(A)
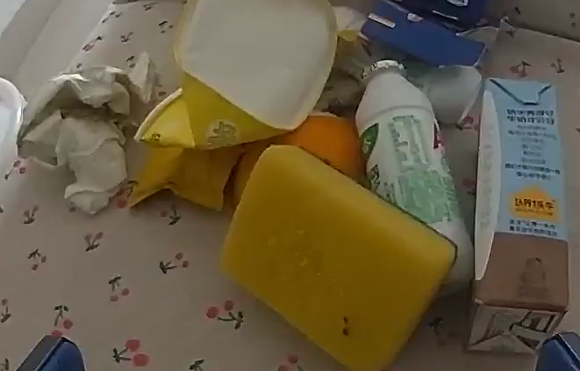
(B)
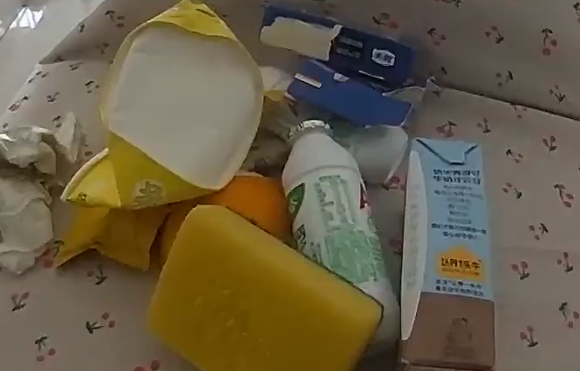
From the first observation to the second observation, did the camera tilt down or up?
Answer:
up
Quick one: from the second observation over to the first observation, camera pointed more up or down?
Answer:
down
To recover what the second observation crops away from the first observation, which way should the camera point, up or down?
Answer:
down
